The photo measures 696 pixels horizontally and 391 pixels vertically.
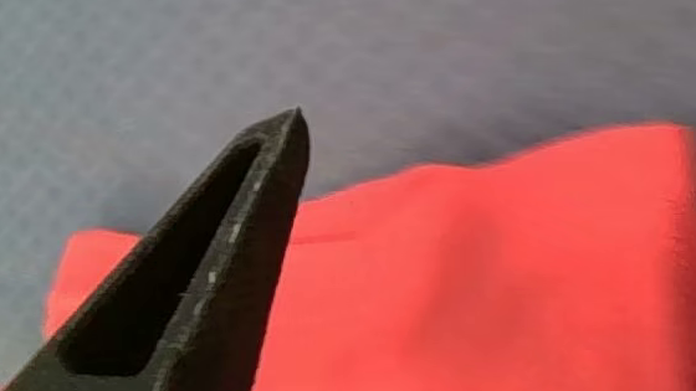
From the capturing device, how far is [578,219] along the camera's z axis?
0.445 feet

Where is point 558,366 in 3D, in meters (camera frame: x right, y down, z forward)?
(0.037, 0.030, 0.137)

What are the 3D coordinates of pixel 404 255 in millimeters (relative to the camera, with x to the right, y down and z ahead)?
(11, 11, 155)

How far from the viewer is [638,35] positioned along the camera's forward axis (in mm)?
134

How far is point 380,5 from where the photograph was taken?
0.171 meters

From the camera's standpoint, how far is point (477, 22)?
6.16 inches

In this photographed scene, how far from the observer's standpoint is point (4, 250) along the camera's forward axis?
0.263 meters

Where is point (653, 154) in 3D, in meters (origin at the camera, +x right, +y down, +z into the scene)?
(0.050, -0.007, 0.127)

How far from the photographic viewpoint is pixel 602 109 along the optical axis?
141 millimetres

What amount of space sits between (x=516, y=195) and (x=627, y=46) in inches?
1.30

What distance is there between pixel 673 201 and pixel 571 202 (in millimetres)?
18

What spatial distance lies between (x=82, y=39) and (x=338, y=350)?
116 millimetres

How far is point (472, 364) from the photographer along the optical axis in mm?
147

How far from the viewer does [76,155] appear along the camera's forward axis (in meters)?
0.237

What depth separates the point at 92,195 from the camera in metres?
0.235
